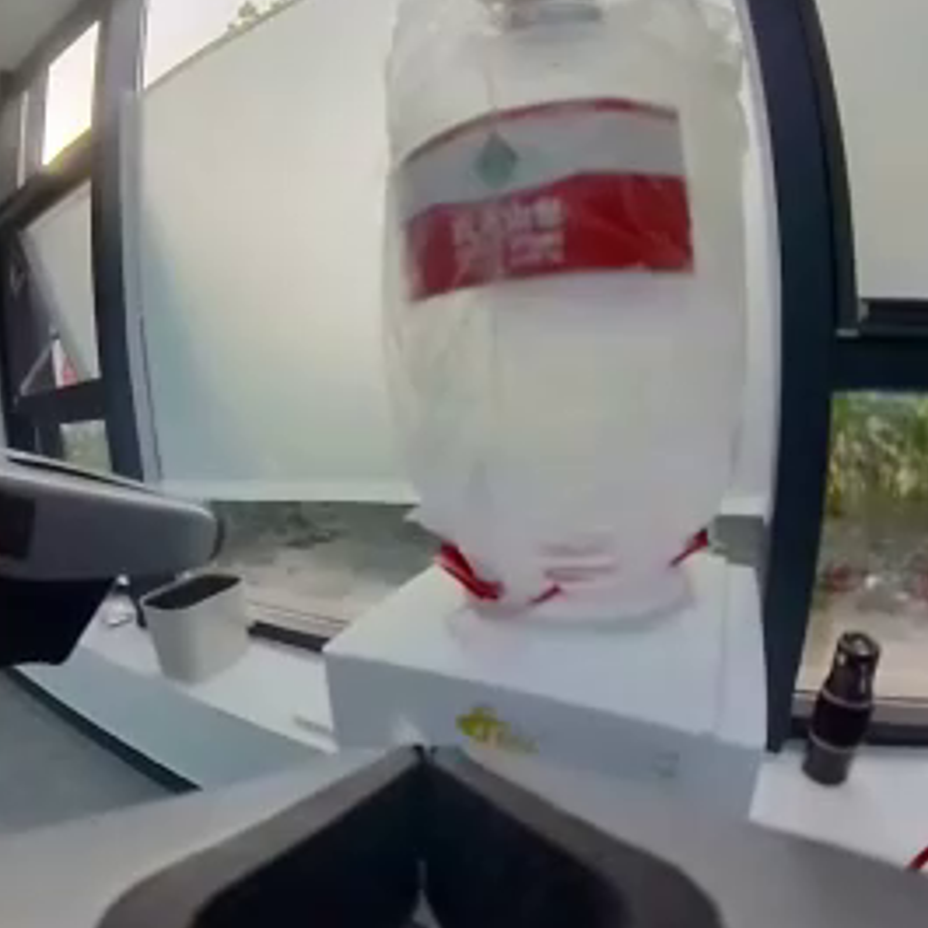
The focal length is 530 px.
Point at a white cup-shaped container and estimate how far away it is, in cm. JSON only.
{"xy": [187, 621], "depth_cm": 110.0}
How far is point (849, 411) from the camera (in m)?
0.752
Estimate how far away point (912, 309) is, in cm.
59.9
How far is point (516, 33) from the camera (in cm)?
24.5
